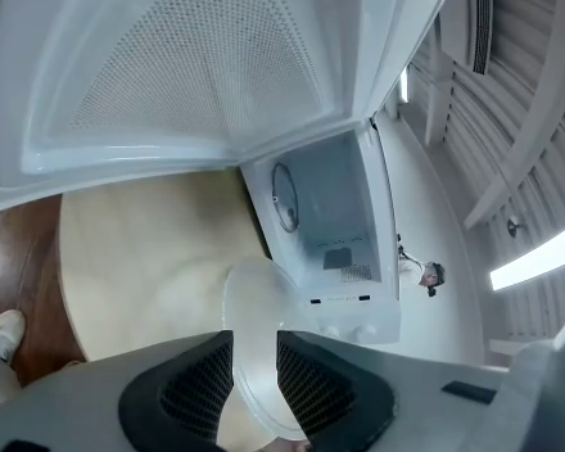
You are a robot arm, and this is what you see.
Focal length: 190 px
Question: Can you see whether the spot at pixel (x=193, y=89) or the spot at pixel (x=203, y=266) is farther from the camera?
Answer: For the spot at pixel (x=193, y=89) versus the spot at pixel (x=203, y=266), the deeper object is the spot at pixel (x=203, y=266).

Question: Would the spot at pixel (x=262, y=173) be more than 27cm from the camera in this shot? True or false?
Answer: True

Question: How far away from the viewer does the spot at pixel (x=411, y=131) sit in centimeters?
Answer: Seen from the camera, the spot at pixel (x=411, y=131) lies at a depth of 339.8cm.

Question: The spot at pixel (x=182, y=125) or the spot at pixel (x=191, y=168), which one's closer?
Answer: Between the spot at pixel (x=191, y=168) and the spot at pixel (x=182, y=125), the one more in the foreground is the spot at pixel (x=182, y=125).

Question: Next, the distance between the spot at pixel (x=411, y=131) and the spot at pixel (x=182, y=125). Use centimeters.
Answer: The spot at pixel (x=411, y=131) and the spot at pixel (x=182, y=125) sit about 457.6cm from each other.

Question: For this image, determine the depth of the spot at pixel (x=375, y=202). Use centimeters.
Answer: The range from the camera to the spot at pixel (x=375, y=202) is 31.3cm.

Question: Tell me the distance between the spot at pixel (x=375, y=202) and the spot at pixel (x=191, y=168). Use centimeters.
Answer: The Euclidean distance from the spot at pixel (x=375, y=202) to the spot at pixel (x=191, y=168) measures 28.5cm.

